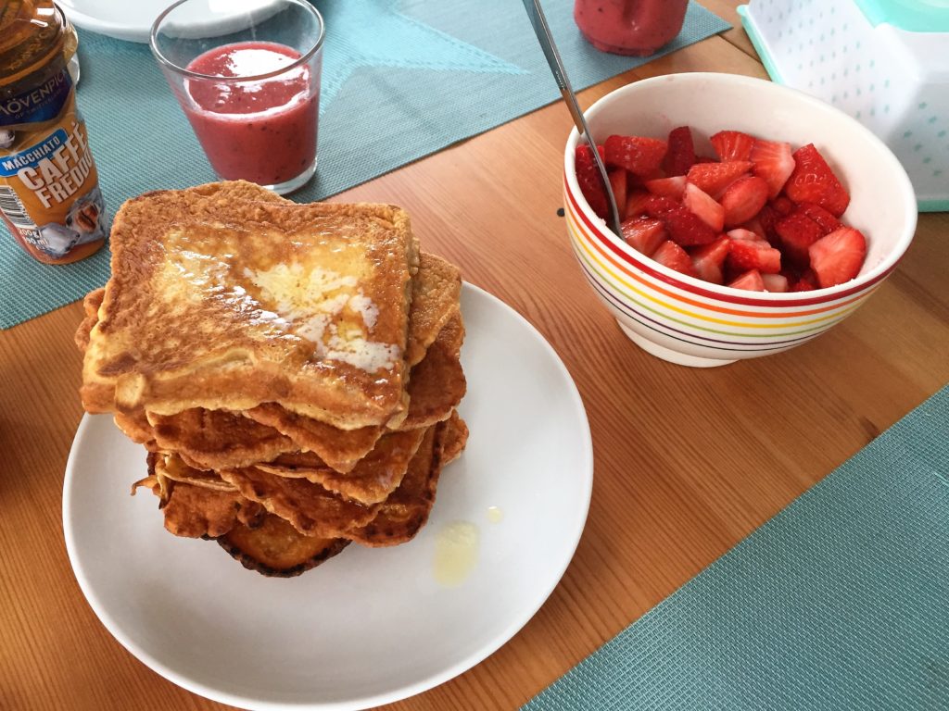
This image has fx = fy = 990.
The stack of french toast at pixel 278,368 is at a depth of 330 mm.
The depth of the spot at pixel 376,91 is 562 mm.
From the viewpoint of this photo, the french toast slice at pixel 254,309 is 348 mm away.
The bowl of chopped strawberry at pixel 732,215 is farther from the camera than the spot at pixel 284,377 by 89 mm.
